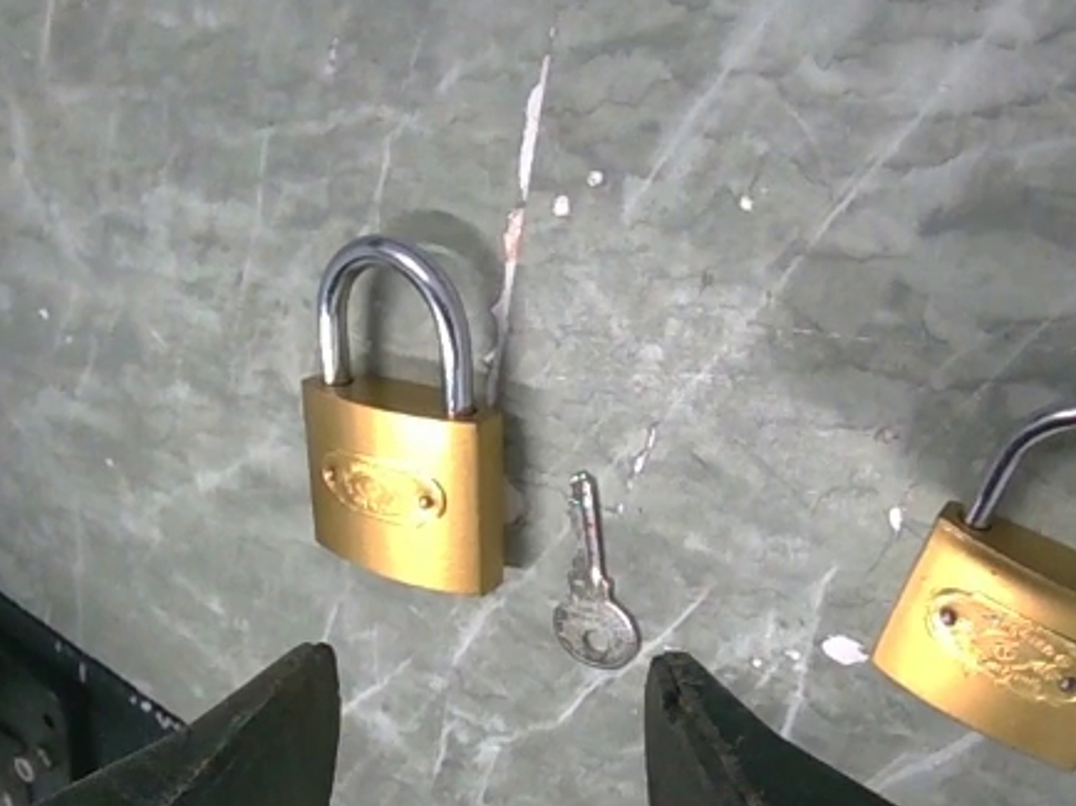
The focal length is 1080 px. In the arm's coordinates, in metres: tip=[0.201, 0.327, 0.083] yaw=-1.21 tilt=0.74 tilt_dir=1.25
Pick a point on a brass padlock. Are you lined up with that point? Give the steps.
Brass padlock: pixel (1022, 636)
Going straight down, the gripper lands at: (725, 503)
Gap right in the image ≈ 0.057 m
Gap up in the image ≈ -0.005 m
Image right, in the arm's axes = (cos(yaw), sin(yaw)) = (cos(-1.21), sin(-1.21)) = (0.353, -0.936)
Image up, in the arm's axes = (-sin(yaw), cos(yaw)) = (0.936, 0.353)
Move = gap right × image right + gap up × image up = 0.057 × (0.353, -0.936) + (-0.005) × (0.936, 0.353) = (0.015, -0.055) m
Target = tip + move = (0.201, 0.327) + (0.015, -0.055) = (0.216, 0.272) m
Distance to move = √(0.015² + (-0.055)²) = 0.057 m
Lined up (within 0.02 m)? 0.057 ≥ 0.02, so no
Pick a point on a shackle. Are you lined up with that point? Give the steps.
Shackle: pixel (365, 254)
Going straight down, the gripper lands at: (725, 503)
Gap right in the image ≈ -0.071 m
Gap up in the image ≈ 0.042 m
Image right, in the arm's axes = (cos(yaw), sin(yaw)) = (cos(-1.21), sin(-1.21)) = (0.353, -0.936)
Image up, in the arm's axes = (-sin(yaw), cos(yaw)) = (0.936, 0.353)
Move = gap right × image right + gap up × image up = -0.071 × (0.353, -0.936) + 0.042 × (0.936, 0.353) = (0.014, 0.081) m
Target = tip + move = (0.201, 0.327) + (0.014, 0.081) = (0.215, 0.408) m
Distance to move = √(0.014² + 0.081²) = 0.082 m
Lined up (within 0.02 m)? 0.082 ≥ 0.02, so no
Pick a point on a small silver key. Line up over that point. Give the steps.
Small silver key: pixel (591, 623)
Going straight down, the gripper lands at: (725, 503)
Gap right in the image ≈ -0.028 m
Gap up in the image ≈ -0.034 m
Image right, in the arm's axes = (cos(yaw), sin(yaw)) = (cos(-1.21), sin(-1.21)) = (0.353, -0.936)
Image up, in the arm's axes = (-sin(yaw), cos(yaw)) = (0.936, 0.353)
Move = gap right × image right + gap up × image up = -0.028 × (0.353, -0.936) + (-0.034) × (0.936, 0.353) = (-0.042, 0.014) m
Target = tip + move = (0.201, 0.327) + (-0.042, 0.014) = (0.159, 0.341) m
Distance to move = √((-0.042)² + 0.014²) = 0.044 m
Lined up to begin with (within 0.02 m)? 0.044 ≥ 0.02, so no
